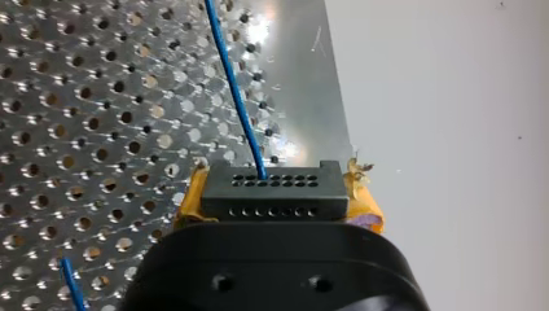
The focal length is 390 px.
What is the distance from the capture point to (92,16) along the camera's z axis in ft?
0.822

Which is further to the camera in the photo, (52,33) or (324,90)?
(324,90)

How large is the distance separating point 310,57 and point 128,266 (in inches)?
7.83

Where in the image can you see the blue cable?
[236, 97]

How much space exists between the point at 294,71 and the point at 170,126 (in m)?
0.099

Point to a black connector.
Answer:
(272, 180)

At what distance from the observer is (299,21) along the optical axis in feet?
0.954

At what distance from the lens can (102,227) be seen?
0.263 meters

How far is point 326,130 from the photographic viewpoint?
30.3 centimetres

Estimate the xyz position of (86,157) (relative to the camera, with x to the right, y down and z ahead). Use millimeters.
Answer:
(-125, -6, 257)

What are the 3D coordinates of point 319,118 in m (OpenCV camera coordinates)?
(0.033, -0.037, 0.300)

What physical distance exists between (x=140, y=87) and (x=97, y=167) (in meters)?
0.060

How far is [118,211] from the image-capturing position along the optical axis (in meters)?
0.267

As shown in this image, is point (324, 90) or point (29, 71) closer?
point (29, 71)

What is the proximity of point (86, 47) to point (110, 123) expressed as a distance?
50mm

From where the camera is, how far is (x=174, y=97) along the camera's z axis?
0.881ft

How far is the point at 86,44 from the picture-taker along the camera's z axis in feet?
0.824

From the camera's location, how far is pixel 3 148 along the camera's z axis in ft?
0.796
